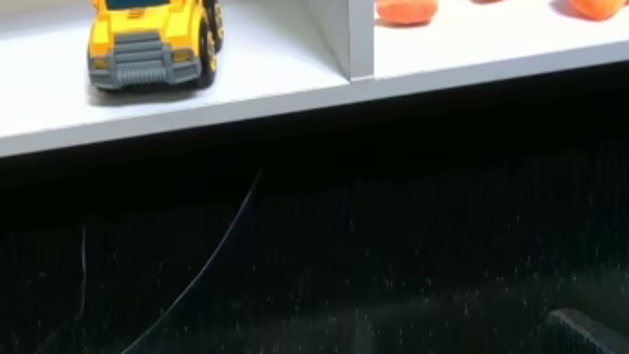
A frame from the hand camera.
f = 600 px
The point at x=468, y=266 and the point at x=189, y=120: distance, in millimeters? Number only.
164
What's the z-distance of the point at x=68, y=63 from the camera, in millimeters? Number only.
346
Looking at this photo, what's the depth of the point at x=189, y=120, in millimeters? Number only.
297
